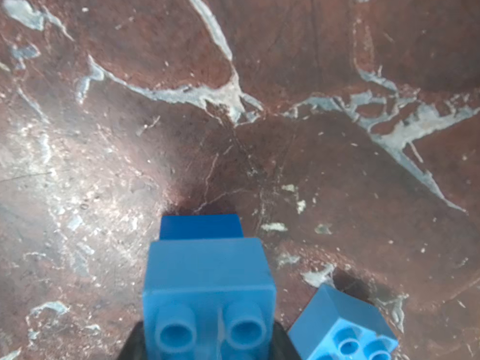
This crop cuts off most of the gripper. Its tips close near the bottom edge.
range to the long blue brick at pixel <208, 320> from gripper tips: 2.1 cm
